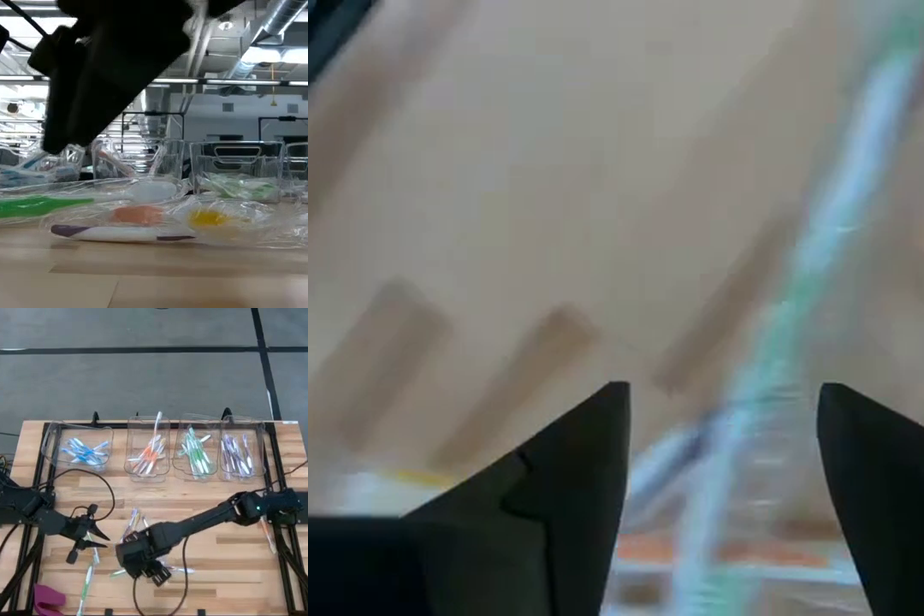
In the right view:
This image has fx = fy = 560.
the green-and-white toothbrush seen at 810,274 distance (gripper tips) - 6 cm
